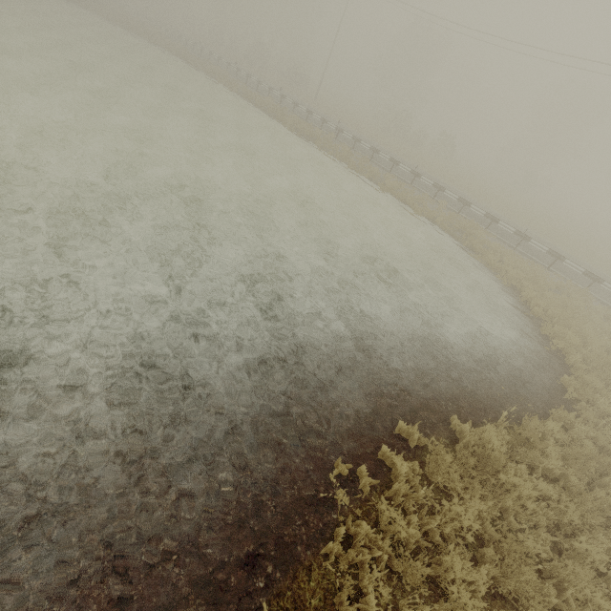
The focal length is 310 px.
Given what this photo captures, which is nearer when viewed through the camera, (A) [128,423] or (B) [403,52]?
(A) [128,423]

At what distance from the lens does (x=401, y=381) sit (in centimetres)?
697

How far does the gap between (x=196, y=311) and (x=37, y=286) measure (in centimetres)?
290

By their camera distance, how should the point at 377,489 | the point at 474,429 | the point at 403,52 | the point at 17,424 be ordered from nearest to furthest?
1. the point at 17,424
2. the point at 377,489
3. the point at 474,429
4. the point at 403,52

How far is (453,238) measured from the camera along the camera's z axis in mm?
16688

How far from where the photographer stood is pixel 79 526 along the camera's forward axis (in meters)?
3.47

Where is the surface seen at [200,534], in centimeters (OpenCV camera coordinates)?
(-130, 281, 375)

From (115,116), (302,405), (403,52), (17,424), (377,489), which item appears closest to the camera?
(17,424)

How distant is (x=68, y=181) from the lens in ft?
29.5

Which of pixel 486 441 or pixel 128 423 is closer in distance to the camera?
pixel 128 423

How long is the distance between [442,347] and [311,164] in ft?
50.3

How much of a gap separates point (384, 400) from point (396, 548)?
2.58 meters

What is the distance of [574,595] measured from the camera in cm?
439

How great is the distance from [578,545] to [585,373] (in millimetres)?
6348

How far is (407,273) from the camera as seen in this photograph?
1173 cm

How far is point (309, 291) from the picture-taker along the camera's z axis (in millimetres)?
8570

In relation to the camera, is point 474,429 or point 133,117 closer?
point 474,429

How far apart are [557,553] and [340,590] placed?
4.03m

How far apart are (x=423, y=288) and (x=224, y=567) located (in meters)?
9.92

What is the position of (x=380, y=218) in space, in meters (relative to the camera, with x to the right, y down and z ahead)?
(3.92, -4.56, 15.96)

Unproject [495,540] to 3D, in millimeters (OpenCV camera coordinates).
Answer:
(2944, 3656, 4746)

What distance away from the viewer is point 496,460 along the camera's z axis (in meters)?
5.47

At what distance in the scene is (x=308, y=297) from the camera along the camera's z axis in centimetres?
834
